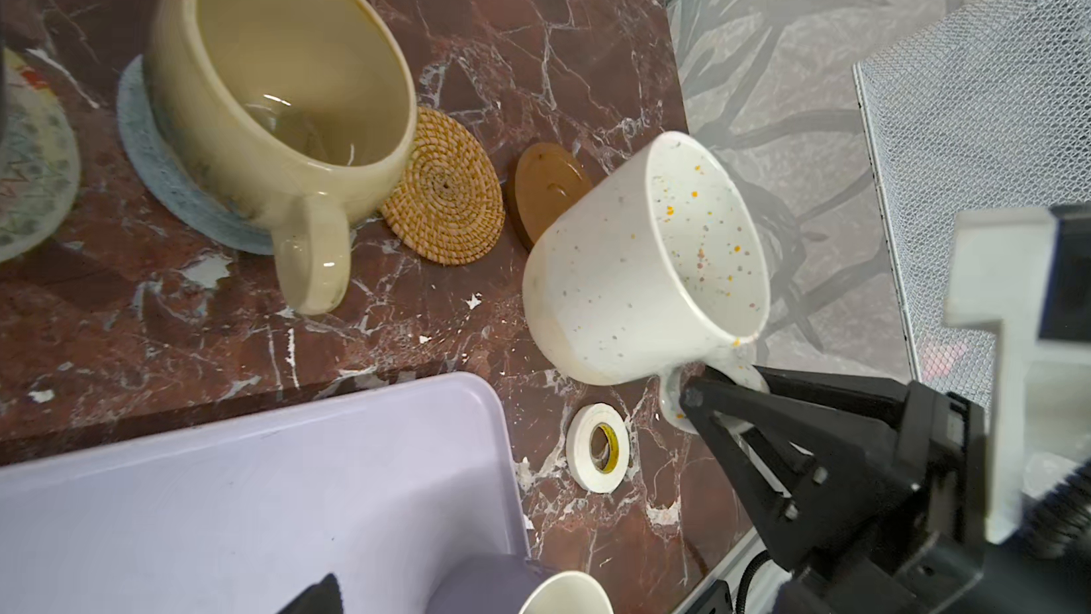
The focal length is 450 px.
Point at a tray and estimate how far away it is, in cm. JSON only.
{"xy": [108, 563], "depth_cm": 18.6}
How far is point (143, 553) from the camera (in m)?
0.19
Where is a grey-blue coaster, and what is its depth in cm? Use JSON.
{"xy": [157, 180], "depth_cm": 21.1}
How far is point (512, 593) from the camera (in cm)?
23.6
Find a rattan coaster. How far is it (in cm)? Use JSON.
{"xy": [444, 208], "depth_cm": 32.0}
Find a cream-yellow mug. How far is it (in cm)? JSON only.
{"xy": [281, 92], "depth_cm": 23.5}
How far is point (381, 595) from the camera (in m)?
0.26
